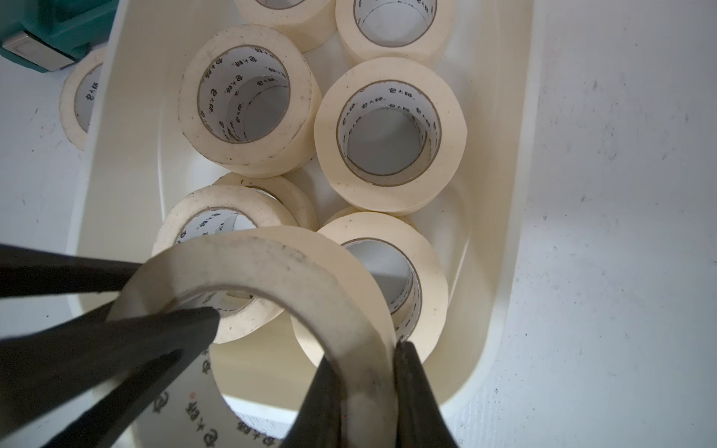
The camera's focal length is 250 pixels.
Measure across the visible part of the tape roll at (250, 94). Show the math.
Physical size ≈ 12.0 cm
Edges: (180, 91), (317, 109)
Size in the image = sqrt((317 - 180)^2 + (109 - 91)^2) = 138 px
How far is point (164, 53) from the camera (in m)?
0.249
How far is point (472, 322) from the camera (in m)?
0.184
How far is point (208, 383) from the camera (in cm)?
11.5
